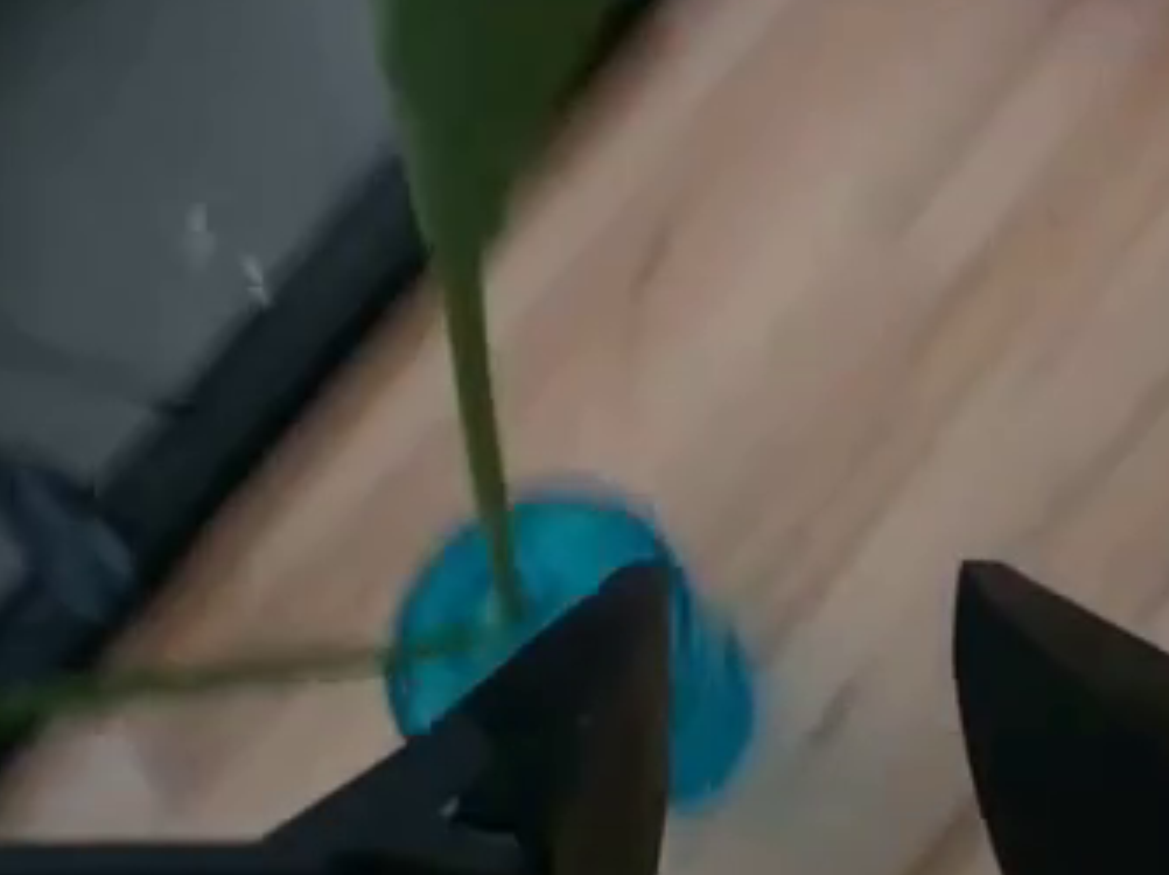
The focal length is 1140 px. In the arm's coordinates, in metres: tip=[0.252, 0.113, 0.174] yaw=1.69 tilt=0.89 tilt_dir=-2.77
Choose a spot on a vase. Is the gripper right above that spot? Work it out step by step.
Vase: at (708, 701)
Spot straight below the gripper: (989, 867)
Error right in the image ≈ -0.056 m
Error up in the image ≈ 0.034 m
Image right, in the arm's axes = (cos(yaw), sin(yaw)) = (cos(1.69), sin(1.69)) = (-0.119, 0.993)
Image up, in the arm's axes = (-sin(yaw), cos(yaw)) = (-0.993, -0.119)
Move = error right * image right + error up * image up = -0.056 * (-0.119, 0.993) + 0.034 * (-0.993, -0.119) = (-0.027, -0.060) m
New position = tip + move = (0.252, 0.113) + (-0.027, -0.060) = (0.225, 0.053) m
Length of the move = sqrt((-0.027)^2 + (-0.060)^2) = 0.066 m
Lined up (within 0.02 m)? 0.066 >= 0.02, so no
